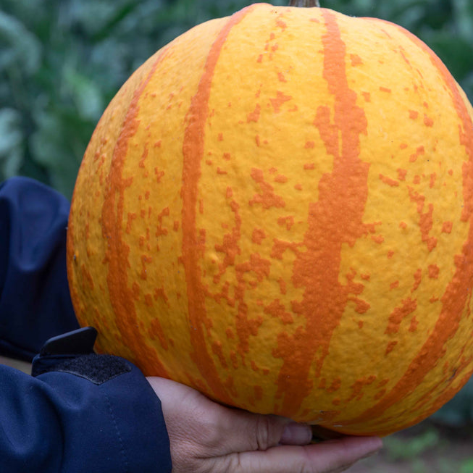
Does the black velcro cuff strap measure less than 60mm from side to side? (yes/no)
yes
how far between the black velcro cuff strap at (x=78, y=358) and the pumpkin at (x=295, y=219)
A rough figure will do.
roughly 166mm
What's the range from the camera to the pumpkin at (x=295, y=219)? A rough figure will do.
It's about 615mm away.
